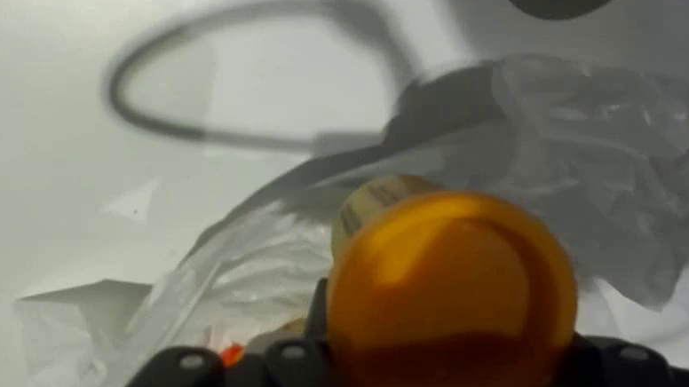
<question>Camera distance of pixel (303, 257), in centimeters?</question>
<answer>24.9 cm.</answer>
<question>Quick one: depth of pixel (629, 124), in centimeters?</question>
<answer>21.9 cm.</answer>
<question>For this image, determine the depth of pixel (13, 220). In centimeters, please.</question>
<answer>25.5 cm.</answer>
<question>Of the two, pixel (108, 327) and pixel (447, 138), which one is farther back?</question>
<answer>Pixel (108, 327).</answer>
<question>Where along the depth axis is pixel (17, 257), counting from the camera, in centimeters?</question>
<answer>26.2 cm.</answer>
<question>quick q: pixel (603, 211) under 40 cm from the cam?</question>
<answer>Yep.</answer>
